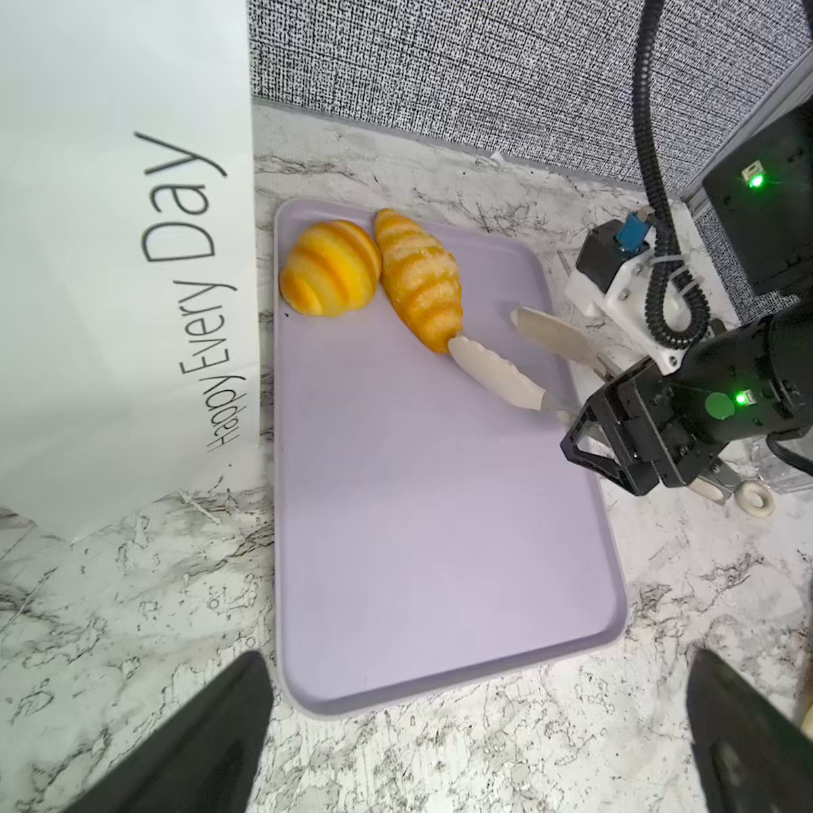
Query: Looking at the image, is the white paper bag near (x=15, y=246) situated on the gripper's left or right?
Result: The answer is left.
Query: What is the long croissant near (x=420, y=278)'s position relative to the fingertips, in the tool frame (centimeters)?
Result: Travel 4.0 centimeters to the left, 1.5 centimeters up and 32.2 centimeters forward.
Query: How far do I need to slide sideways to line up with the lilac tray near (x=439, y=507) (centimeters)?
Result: I'd say 2.3 centimeters to the left.
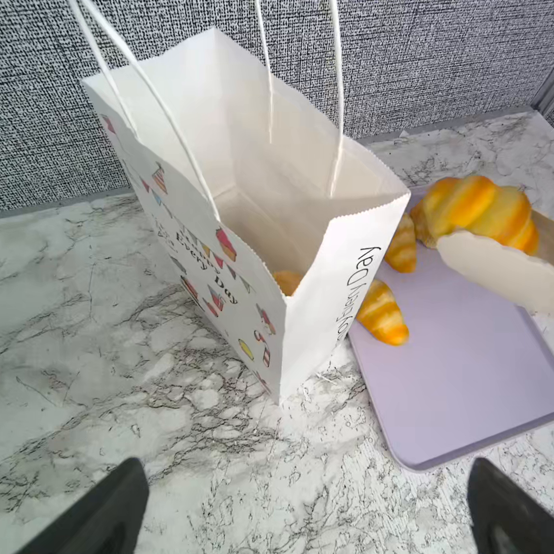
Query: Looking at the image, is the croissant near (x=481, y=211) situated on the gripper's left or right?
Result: The answer is right.
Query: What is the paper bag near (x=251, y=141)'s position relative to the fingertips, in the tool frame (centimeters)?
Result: Travel 4.4 centimeters to the left, 6.6 centimeters up and 26.9 centimeters forward.
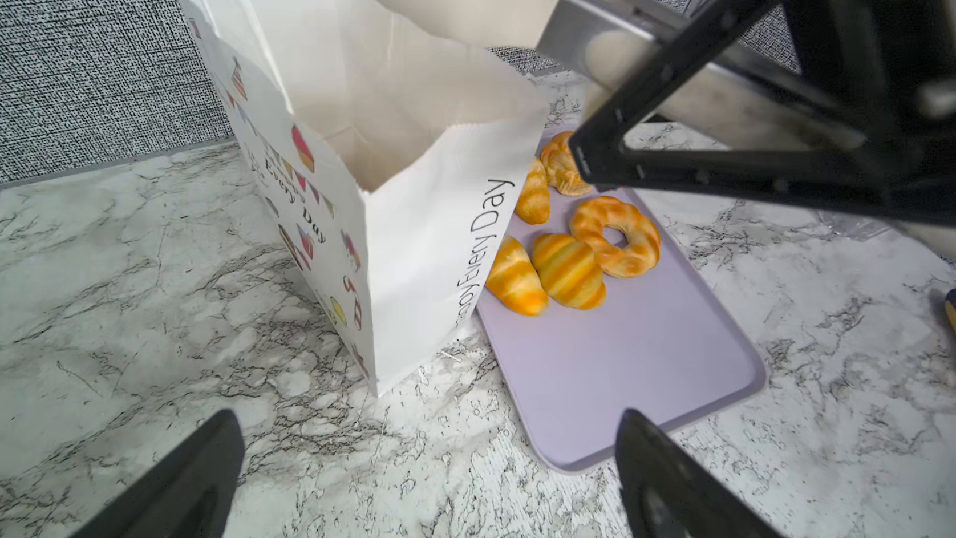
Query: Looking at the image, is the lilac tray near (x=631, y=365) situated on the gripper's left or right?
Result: The answer is right.
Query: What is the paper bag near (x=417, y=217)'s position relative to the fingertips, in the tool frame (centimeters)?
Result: Travel 0.1 centimeters to the left, 0.0 centimeters up and 10.8 centimeters forward.
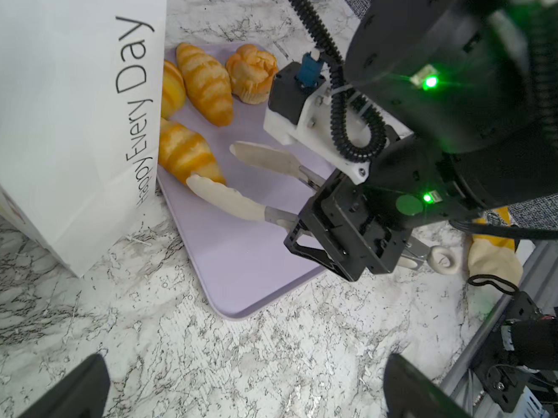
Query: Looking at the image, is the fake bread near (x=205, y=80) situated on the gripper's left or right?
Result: The answer is left.
